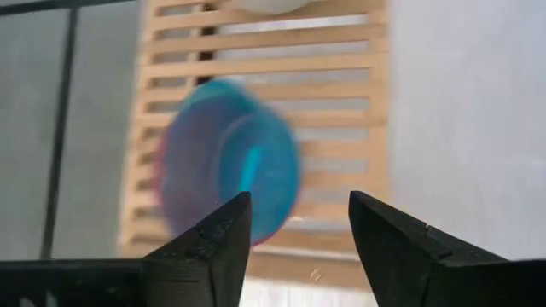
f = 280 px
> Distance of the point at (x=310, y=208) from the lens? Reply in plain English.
Estimated at 24.6 centimeters.
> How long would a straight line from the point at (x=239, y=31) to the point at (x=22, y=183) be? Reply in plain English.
I get 191.3 centimeters.
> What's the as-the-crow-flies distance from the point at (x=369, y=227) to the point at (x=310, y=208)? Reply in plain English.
Straight line: 16.1 centimeters.
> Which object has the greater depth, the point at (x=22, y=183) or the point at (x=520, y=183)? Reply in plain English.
The point at (x=22, y=183).
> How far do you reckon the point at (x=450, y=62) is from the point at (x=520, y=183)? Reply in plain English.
About 18.9 centimeters, straight-line.
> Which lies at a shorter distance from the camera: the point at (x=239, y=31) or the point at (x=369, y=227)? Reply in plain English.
The point at (x=369, y=227) is closer to the camera.
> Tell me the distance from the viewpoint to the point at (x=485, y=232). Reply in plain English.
It's about 36.0 centimeters away.
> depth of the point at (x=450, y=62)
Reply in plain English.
39.9 centimeters from the camera.
